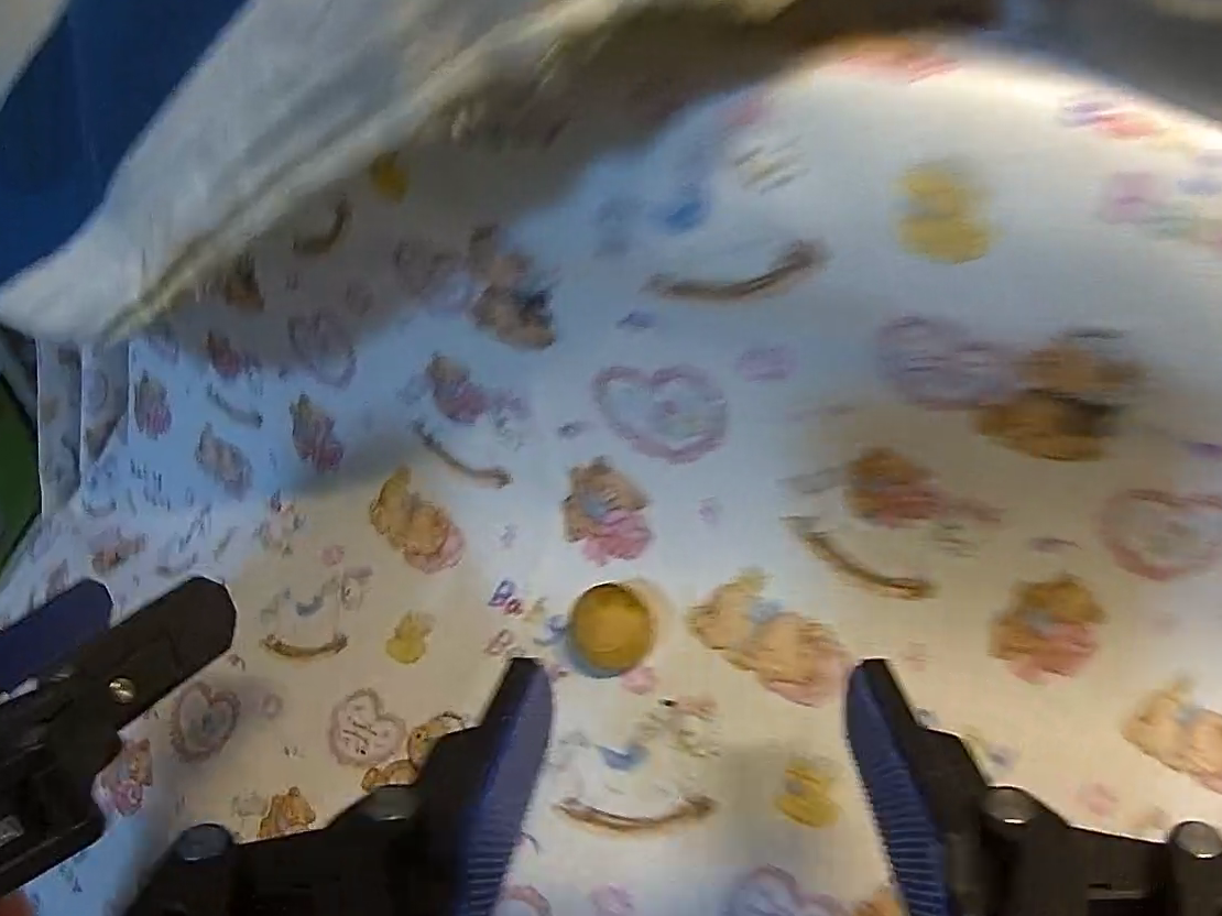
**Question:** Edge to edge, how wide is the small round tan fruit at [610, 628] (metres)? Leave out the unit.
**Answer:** 0.025

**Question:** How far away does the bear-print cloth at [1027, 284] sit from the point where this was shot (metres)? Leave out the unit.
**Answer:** 0.105

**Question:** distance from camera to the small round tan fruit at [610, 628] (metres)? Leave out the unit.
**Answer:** 0.176

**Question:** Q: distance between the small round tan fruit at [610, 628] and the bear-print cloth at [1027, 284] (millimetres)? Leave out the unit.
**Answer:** 129

